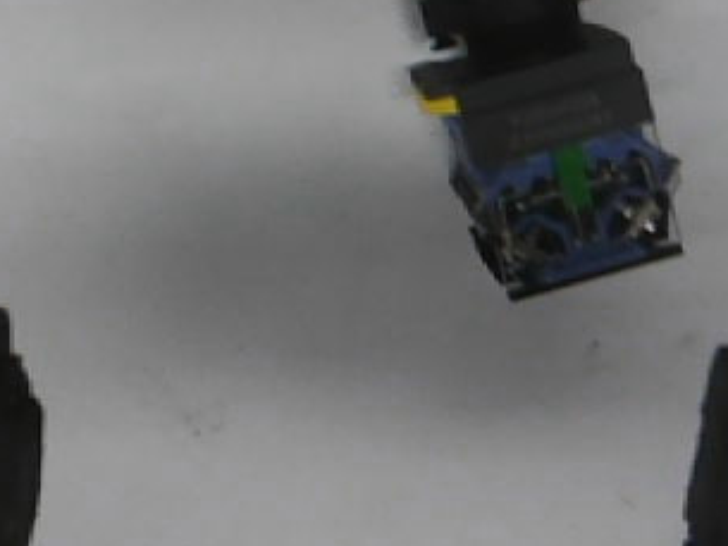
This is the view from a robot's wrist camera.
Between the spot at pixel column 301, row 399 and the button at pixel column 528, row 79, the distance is 0.08 m.
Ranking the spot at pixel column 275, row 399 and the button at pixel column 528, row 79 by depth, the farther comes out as the spot at pixel column 275, row 399.
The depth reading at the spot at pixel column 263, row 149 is 0.22 m.
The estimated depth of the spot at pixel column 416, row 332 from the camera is 0.23 m.
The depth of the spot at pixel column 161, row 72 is 0.22 m.
